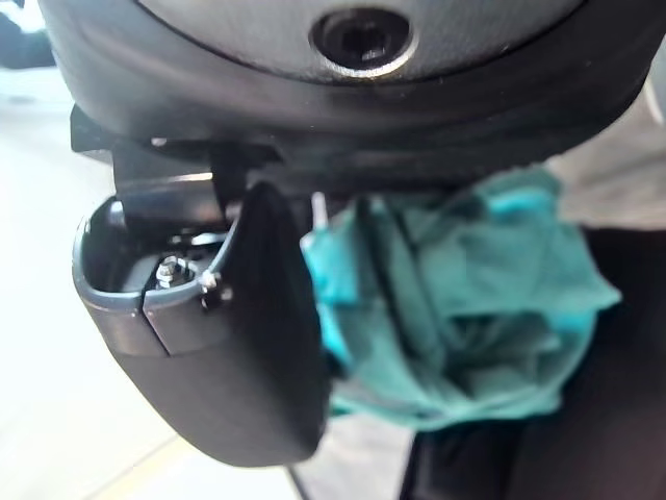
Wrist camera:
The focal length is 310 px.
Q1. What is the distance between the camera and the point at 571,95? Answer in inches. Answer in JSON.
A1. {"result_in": 2.0}

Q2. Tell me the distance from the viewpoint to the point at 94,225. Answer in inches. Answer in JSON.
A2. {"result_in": 2.4}

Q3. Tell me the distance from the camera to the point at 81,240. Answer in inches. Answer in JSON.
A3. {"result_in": 2.3}

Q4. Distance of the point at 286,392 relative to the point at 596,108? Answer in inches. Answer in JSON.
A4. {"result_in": 3.2}

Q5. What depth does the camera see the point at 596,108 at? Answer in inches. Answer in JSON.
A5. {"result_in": 2.1}

